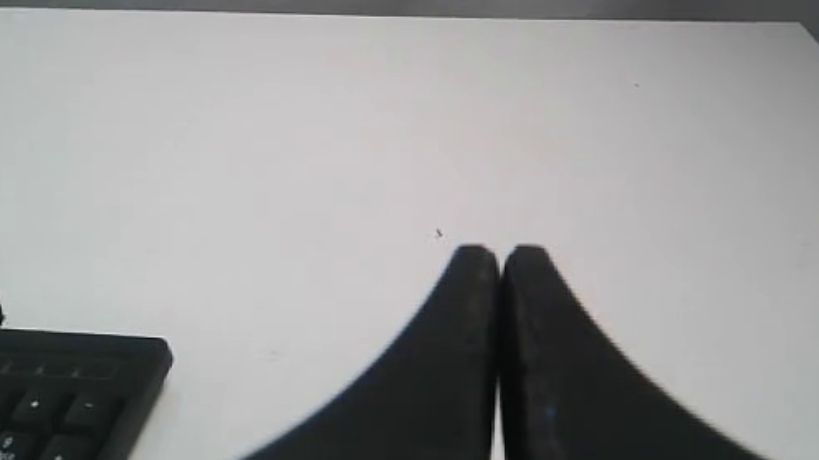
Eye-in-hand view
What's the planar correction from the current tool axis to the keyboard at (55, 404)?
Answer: left: 161 mm, down: 133 mm
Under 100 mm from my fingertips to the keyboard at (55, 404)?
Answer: no
